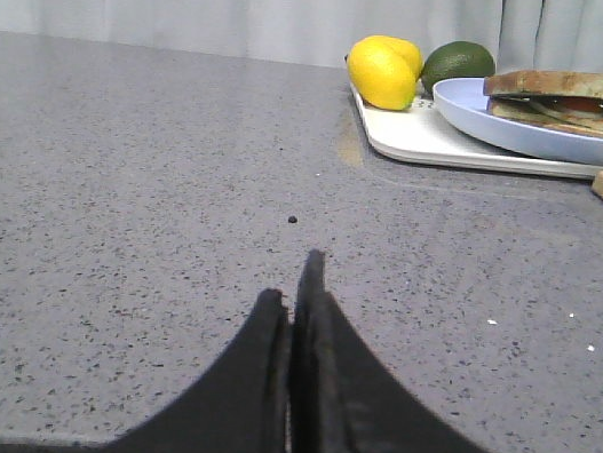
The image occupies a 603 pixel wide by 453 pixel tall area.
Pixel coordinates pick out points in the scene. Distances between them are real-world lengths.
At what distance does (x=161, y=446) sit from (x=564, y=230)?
357mm

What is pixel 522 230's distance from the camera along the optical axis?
0.358 meters

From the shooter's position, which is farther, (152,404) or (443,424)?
(152,404)

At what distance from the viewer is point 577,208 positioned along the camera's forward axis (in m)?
0.402

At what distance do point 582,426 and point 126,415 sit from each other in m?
0.165

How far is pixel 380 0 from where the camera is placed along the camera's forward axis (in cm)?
72.4

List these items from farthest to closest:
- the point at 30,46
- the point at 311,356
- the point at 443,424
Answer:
1. the point at 30,46
2. the point at 311,356
3. the point at 443,424

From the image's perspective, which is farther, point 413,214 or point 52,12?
point 52,12

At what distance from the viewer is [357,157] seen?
1.459 ft

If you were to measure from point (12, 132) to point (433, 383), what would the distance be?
35.4cm

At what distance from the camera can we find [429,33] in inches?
29.53

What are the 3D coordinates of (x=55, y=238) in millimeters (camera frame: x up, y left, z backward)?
(-6, 127, -291)

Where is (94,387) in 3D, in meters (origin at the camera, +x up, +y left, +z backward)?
(-0.057, 0.074, -0.204)

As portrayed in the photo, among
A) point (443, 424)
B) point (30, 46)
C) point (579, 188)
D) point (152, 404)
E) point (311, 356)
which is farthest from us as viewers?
point (30, 46)

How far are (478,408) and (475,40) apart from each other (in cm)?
64.5

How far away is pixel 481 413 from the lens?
0.213m

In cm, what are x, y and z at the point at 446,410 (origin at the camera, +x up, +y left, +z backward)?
(-6.8, -5.4, -21.2)

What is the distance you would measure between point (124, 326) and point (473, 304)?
0.163 m

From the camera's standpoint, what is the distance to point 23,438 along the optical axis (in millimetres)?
182

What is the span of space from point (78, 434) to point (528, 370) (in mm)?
174

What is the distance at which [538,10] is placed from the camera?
736mm

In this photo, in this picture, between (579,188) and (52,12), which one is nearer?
(579,188)

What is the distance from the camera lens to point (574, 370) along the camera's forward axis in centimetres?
24.1
